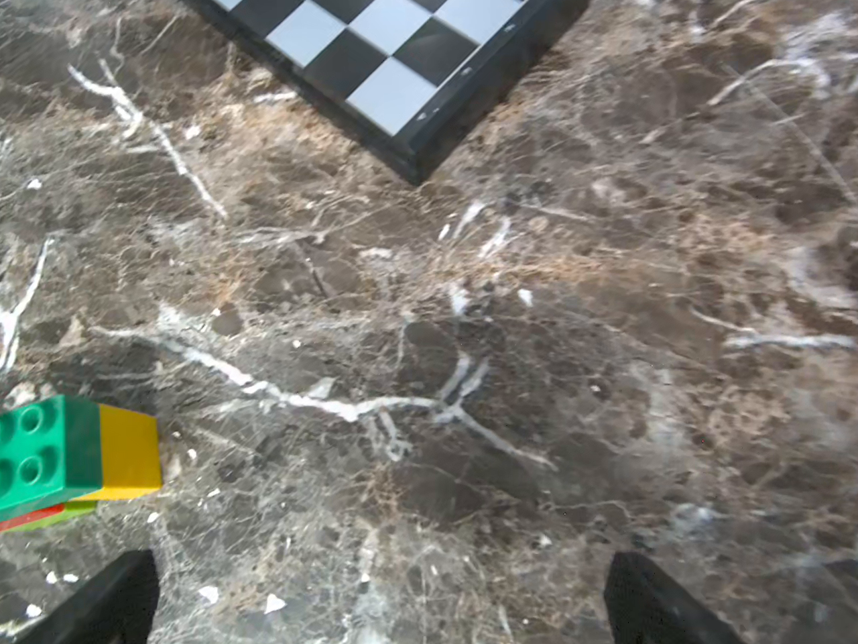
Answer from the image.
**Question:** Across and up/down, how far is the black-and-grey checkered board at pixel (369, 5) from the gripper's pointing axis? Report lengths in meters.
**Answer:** 0.007 m to the left and 0.117 m up

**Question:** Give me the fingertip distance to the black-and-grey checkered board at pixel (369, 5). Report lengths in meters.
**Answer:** 0.252 m

